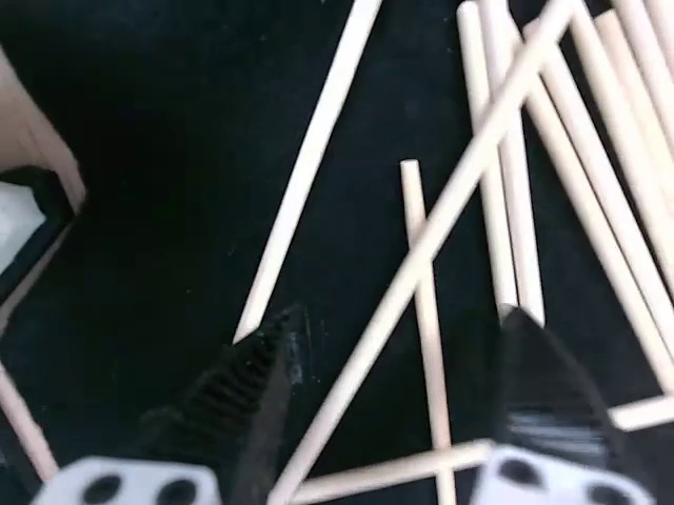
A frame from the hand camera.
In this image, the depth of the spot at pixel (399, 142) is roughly 12.2 cm.
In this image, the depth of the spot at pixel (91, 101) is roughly 11.8 cm.
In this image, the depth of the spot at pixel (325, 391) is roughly 14.7 cm.
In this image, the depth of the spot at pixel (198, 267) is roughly 13.2 cm.
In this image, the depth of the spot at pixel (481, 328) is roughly 14.0 cm.
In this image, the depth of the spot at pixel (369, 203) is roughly 12.7 cm.
